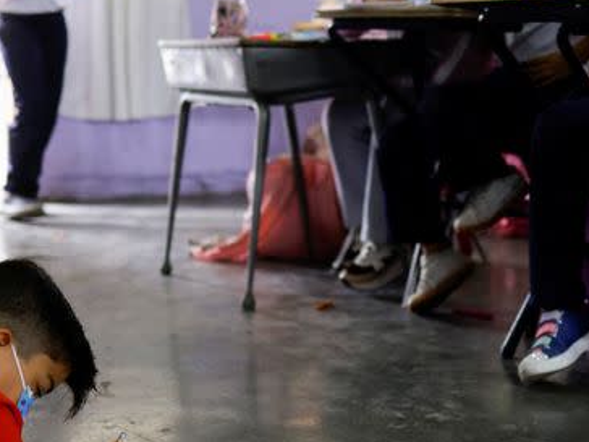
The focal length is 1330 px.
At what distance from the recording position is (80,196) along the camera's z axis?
5.71m

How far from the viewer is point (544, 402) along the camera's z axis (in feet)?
7.72

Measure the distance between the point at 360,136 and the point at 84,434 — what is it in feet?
5.36

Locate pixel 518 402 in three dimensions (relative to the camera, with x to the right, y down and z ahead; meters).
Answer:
(0.40, 0.32, 2.35)

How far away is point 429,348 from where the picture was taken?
2.78m

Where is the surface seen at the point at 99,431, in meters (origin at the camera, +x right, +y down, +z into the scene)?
(-0.31, 0.34, 2.13)

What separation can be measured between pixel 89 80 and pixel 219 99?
239 centimetres

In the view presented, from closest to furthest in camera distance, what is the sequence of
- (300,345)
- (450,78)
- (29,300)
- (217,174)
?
(29,300), (300,345), (450,78), (217,174)

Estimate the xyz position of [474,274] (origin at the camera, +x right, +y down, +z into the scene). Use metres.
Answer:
(0.51, 0.15, 3.76)

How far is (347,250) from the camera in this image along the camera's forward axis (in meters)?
3.73

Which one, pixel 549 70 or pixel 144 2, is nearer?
pixel 549 70

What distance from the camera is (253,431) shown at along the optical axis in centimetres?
214

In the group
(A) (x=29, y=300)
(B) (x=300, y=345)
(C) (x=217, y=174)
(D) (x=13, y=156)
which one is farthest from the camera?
(C) (x=217, y=174)

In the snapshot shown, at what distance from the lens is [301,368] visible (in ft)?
8.53

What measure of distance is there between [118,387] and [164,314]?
692 mm

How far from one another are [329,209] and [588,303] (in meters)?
1.55

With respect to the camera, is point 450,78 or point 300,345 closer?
point 300,345

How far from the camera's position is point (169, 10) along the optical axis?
18.9 ft

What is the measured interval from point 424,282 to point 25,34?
8.26 feet

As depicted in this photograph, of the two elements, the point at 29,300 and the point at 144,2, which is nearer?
the point at 29,300

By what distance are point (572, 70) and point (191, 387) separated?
1051mm

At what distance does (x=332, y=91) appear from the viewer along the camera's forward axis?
336cm

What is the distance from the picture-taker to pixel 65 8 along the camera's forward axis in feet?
17.6
